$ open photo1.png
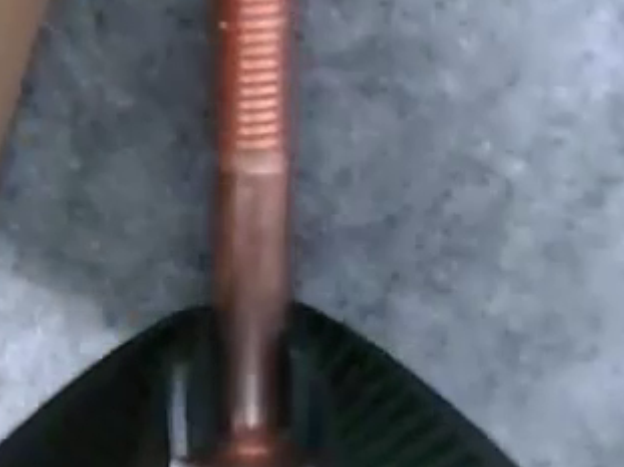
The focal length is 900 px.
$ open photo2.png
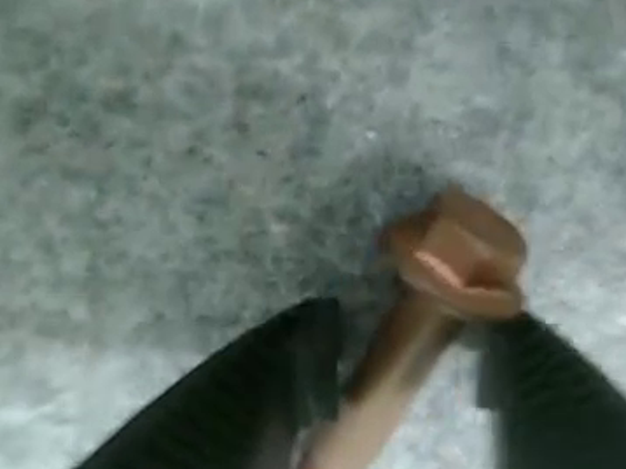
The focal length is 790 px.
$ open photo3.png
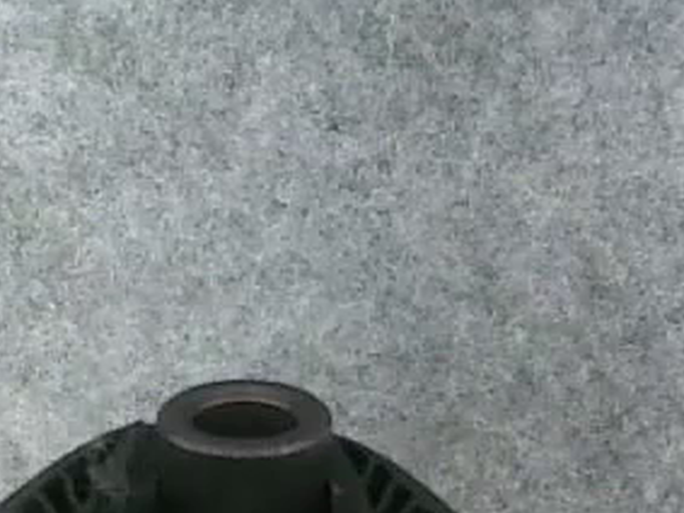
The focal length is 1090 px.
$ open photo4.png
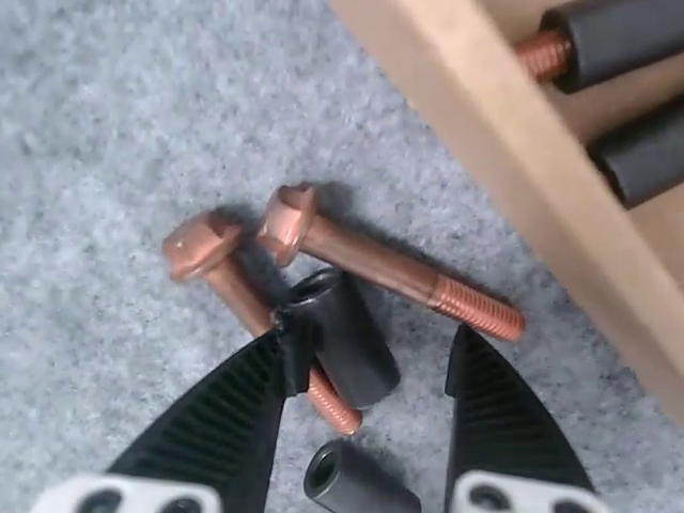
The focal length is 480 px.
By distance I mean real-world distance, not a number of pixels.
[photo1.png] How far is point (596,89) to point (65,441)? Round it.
~3 inches
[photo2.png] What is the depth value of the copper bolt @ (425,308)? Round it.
~4 inches
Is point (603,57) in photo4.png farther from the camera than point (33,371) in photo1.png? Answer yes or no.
No
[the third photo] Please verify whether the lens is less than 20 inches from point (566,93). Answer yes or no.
Yes
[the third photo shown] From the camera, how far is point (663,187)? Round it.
~9 inches
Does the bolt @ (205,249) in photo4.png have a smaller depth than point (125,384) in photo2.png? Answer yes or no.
Yes
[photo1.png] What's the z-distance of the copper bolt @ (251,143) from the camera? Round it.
~4 inches
